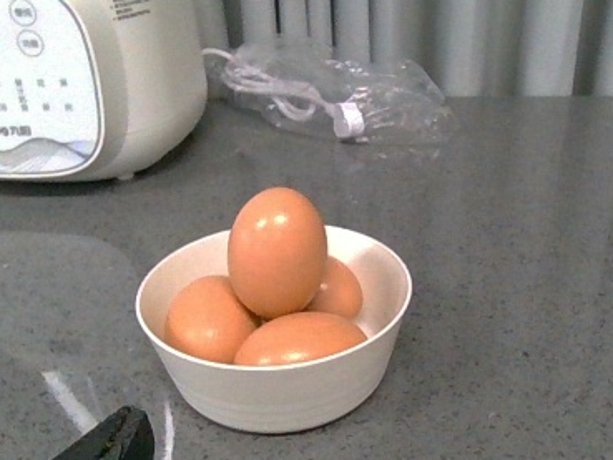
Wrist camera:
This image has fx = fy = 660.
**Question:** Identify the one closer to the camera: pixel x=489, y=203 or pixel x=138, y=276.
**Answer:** pixel x=138, y=276

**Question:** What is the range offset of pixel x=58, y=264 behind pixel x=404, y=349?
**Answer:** 3.8 in

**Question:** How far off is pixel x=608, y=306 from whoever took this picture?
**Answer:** 13.5 in

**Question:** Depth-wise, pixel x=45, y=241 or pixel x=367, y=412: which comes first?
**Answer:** pixel x=367, y=412

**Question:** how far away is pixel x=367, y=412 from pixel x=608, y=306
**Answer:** 6.1 in

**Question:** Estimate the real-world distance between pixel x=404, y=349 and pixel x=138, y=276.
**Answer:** 6.7 in

